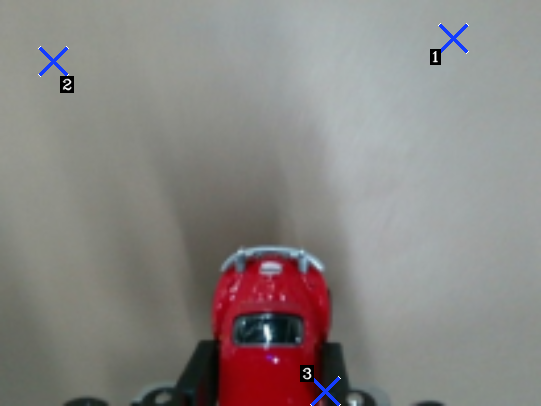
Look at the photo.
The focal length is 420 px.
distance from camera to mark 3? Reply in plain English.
It's roughly 12.4 centimeters from the lens.

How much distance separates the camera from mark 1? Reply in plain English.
Approximately 19.5 centimeters.

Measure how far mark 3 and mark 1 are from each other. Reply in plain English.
My estimate is 17.0 centimeters.

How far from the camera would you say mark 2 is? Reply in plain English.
It's 20.8 centimeters away.

